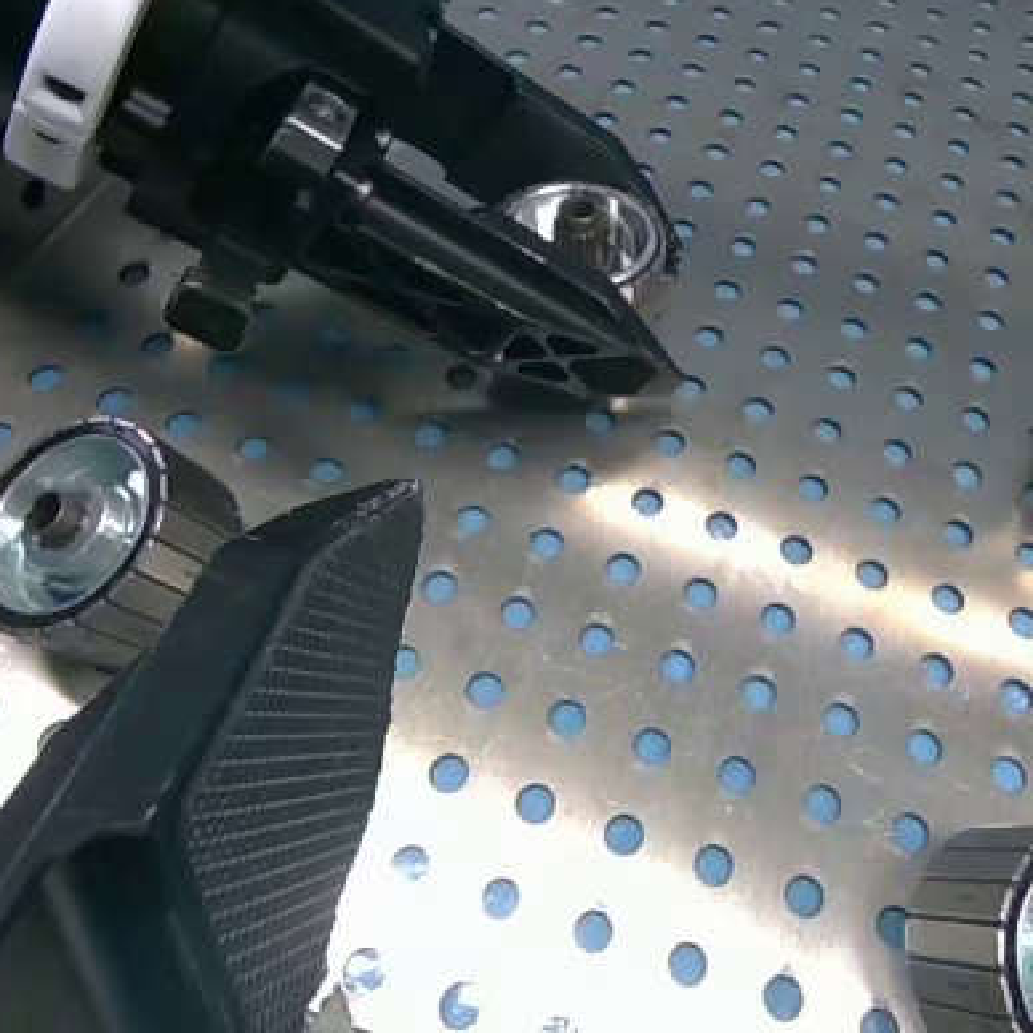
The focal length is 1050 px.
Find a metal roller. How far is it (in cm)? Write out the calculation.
Location: (94, 539)
Endpoints: (19, 637), (163, 446)
Size in pixels = sqrt((163 - 19)**2 + (637 - 446)**2) = 239 px
True size ~ 3.5 cm
Distance = focal length * true size / size in pixels = 1050 * 3.5 / 239 = 15.4 cm
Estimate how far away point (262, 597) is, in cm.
7.4
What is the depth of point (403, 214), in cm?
17.8
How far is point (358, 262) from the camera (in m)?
0.18
